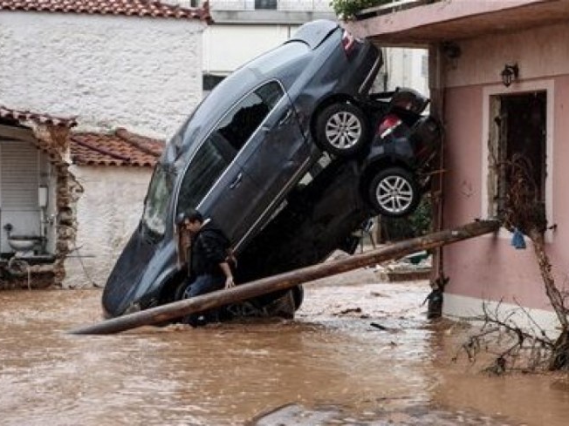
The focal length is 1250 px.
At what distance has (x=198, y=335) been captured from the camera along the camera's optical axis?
530 inches

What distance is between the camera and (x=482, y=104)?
567 inches

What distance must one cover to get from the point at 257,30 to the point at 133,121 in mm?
13846

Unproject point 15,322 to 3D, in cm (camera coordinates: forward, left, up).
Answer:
(1523, 327, -134)

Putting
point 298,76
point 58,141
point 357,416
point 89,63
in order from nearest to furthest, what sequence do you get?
point 357,416 → point 298,76 → point 58,141 → point 89,63

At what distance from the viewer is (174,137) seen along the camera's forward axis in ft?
49.3

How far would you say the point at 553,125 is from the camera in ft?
42.6

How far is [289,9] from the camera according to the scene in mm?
37656

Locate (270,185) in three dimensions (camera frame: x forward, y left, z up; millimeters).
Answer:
(13985, 161, 302)

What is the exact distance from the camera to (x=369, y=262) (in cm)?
1320

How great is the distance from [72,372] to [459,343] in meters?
4.29

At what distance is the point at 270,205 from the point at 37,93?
1106cm

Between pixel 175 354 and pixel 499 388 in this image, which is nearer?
pixel 499 388

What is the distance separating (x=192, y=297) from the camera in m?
13.5

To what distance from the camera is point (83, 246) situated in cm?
2096

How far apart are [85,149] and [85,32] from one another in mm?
3463

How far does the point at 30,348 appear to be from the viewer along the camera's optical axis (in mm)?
12568

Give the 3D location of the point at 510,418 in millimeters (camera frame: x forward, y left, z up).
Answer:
(8750, -1584, -1440)

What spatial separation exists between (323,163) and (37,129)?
7445 mm

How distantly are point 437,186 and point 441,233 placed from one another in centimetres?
185

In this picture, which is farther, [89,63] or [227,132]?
[89,63]

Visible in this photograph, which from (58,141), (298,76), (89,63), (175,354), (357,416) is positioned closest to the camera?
(357,416)

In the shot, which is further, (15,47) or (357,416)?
(15,47)
